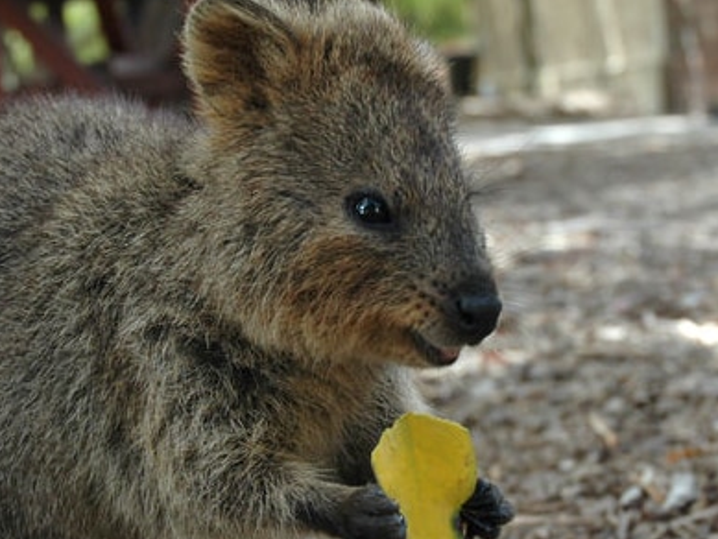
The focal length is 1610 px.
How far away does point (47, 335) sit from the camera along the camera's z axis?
2929 mm

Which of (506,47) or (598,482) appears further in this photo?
(506,47)

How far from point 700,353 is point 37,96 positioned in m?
2.77

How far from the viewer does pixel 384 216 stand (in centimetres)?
284

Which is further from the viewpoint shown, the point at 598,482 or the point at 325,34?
the point at 598,482

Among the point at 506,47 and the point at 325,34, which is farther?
the point at 506,47

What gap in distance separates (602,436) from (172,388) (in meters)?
2.24

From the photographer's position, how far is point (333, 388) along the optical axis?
2.94 m

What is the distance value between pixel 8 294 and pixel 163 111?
111cm

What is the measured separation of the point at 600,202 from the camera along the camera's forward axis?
10251mm

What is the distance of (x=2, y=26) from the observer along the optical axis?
27.6 feet

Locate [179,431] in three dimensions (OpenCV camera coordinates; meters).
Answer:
(-0.31, 0.28, 2.81)

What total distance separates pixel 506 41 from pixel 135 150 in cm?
3279

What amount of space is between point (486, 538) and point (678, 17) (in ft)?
53.7

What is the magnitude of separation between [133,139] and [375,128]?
1.97 feet

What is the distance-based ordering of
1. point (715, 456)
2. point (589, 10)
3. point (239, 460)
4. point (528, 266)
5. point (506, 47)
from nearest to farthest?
point (239, 460), point (715, 456), point (528, 266), point (589, 10), point (506, 47)

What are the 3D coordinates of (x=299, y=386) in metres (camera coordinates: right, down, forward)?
(-0.11, 0.21, 2.91)

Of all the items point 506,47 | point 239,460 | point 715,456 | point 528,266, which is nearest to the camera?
point 239,460

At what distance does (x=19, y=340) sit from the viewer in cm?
292

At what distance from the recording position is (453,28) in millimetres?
49129

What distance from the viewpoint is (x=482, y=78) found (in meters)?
40.9

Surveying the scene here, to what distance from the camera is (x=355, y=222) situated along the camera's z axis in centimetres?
284

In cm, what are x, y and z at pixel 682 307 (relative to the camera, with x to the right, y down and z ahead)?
(125, 15, 639)
